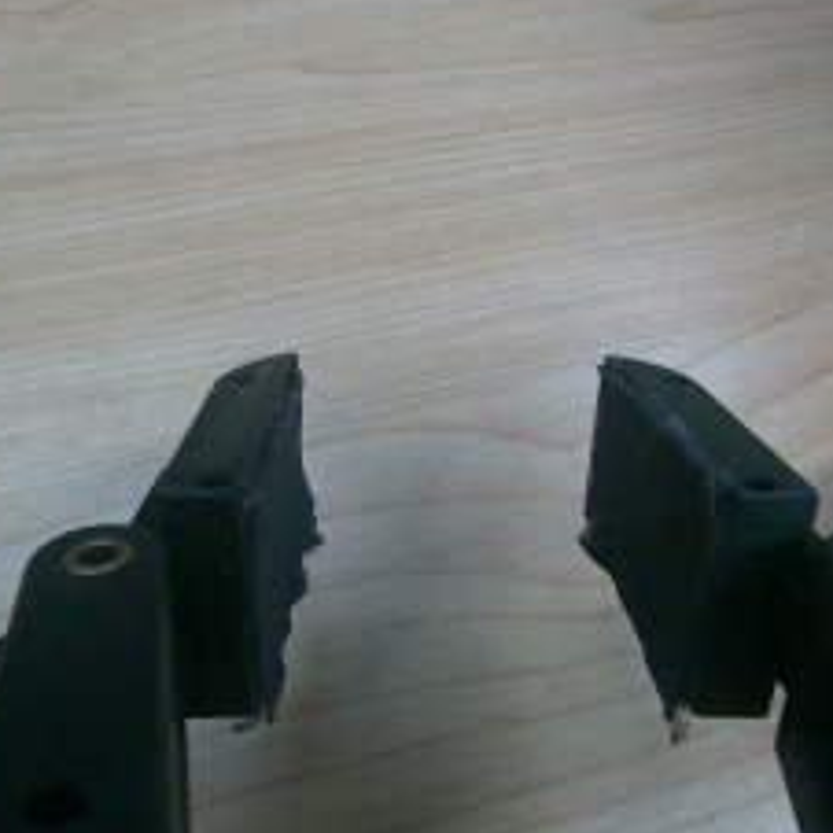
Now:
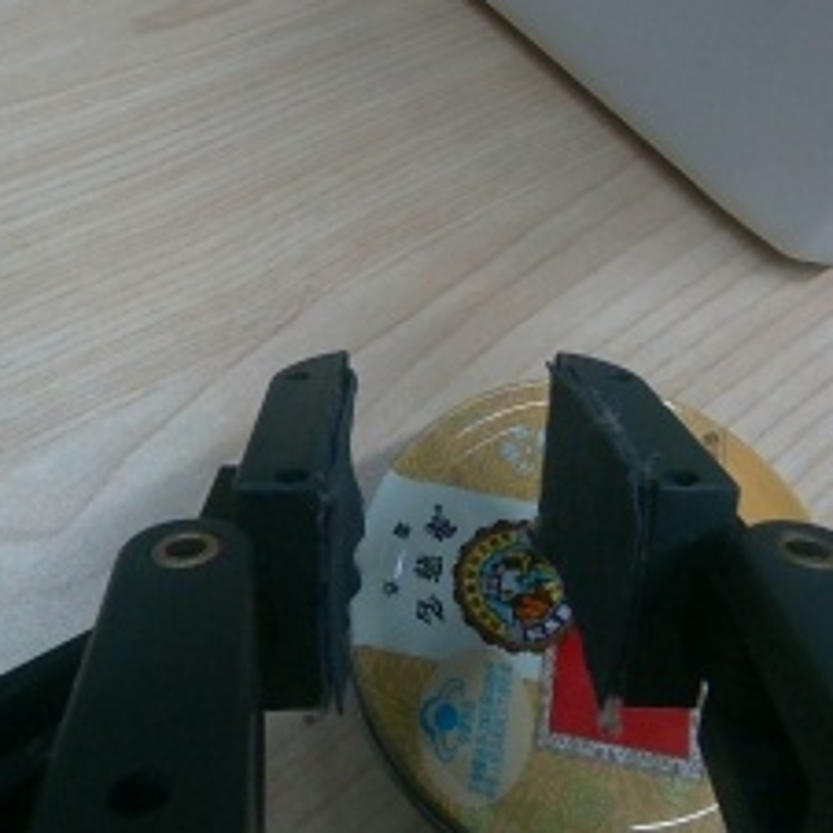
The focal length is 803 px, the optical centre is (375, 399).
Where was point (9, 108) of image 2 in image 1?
[530, 64]
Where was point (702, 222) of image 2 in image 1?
out of view
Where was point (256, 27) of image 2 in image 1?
[760, 36]
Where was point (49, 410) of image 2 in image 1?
[566, 337]
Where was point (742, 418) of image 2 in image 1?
out of view
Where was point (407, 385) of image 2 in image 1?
out of view
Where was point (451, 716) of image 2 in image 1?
out of view
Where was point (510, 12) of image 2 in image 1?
out of view
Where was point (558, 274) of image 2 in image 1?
out of view
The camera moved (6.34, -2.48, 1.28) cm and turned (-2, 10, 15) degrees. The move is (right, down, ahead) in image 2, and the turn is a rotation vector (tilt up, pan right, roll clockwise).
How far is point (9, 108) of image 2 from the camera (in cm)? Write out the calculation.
In image 1: (530, 64)
Lens distortion: small
With the camera's turn undone = (530, 64) rotated by (2, -10, -15) degrees = (295, 23)
Parallax in x = 295 - 9 = 286 px
Pixels from centre = 295 - 375 = -80 px
Depth = (focal length × move right - pixels from centre × move ahead) / parallax = (803 × 6.34 - (-80) × 1.28) / 286 = (5091.02 - (-102.4)) / 286 = 5193.42 / 286 = 18.2 cm
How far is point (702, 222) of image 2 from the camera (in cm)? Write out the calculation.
In image 1: out of view, so can't triangulate
Estimated depth ≈ 17.5 cm
